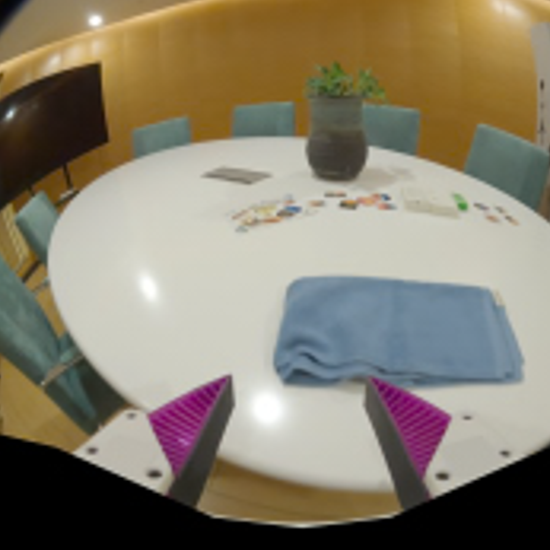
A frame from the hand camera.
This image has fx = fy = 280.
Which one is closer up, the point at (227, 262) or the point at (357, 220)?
The point at (227, 262)

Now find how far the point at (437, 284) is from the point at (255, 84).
About 3.329 m

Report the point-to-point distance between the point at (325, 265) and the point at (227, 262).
About 0.188 m

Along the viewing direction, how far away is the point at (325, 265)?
About 0.492 m

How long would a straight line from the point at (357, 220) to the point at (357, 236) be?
About 0.075 m

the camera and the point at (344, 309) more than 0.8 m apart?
No

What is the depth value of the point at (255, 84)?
About 2.747 m

